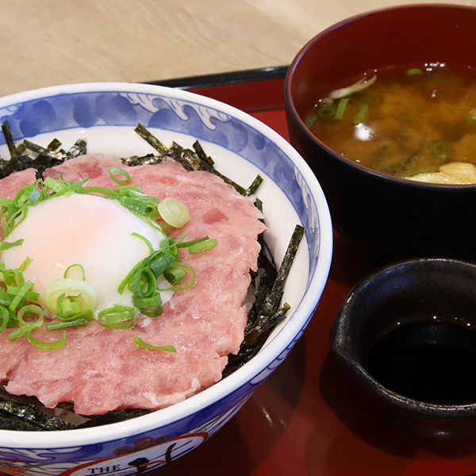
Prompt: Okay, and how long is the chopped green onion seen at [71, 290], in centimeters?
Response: I make the chopped green onion seen at [71, 290] about 1.4 cm.

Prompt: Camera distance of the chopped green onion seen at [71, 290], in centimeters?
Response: Roughly 19.9 cm.

